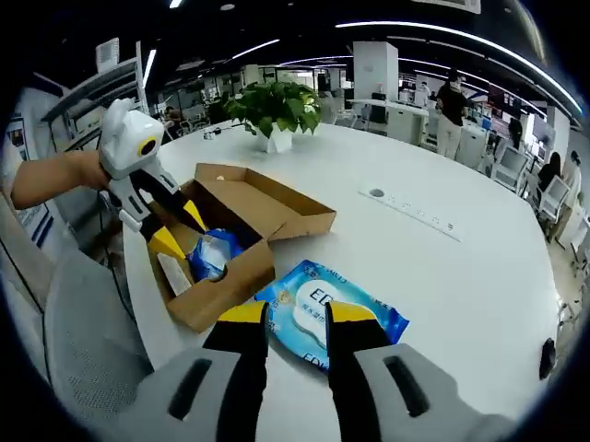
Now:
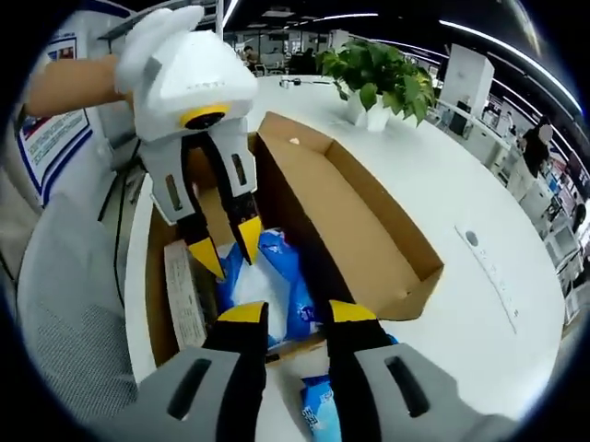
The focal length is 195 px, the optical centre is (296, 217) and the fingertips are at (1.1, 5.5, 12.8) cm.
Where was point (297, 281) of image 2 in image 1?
[235, 247]
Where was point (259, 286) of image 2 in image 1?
[216, 257]
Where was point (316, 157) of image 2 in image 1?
[239, 184]
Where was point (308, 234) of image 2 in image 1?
[238, 223]
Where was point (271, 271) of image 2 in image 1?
[222, 247]
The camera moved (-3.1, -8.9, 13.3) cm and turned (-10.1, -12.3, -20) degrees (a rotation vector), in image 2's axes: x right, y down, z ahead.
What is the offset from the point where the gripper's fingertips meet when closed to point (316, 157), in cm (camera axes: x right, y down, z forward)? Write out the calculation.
In image 1: (239, 184)
Lens distortion: too large to triangulate
Estimated depth ≈ 33.5 cm
Right of the camera ≈ 3.7 cm
Down from the camera ≈ -10.7 cm
Offset = (right, down, depth) - fingertips = (3.7, -10.7, 33.5) - (1.1, 5.5, 12.8) = (2.6, -16.2, 20.7) cm
Between the fingers? no
